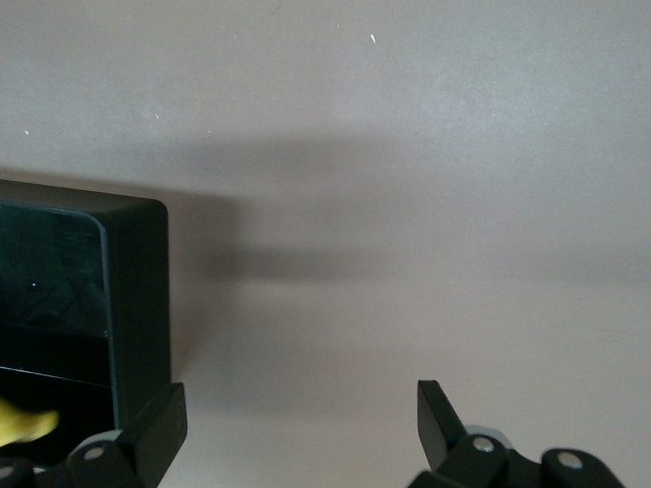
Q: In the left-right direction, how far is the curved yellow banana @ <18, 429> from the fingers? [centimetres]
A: Estimate: 24.3 cm to the left.
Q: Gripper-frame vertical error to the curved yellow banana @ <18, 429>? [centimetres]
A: The gripper should go 11.0 cm down.
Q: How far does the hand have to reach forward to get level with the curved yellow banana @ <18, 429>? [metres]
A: Something like 0.149 m.
